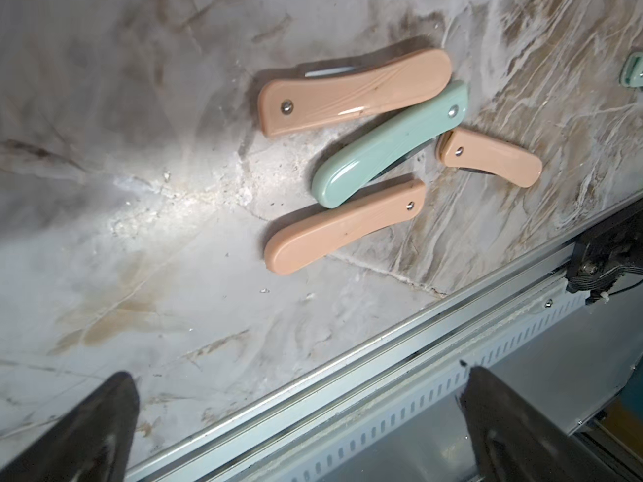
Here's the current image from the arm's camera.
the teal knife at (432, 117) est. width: 2.0 cm
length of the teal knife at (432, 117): 9.8 cm
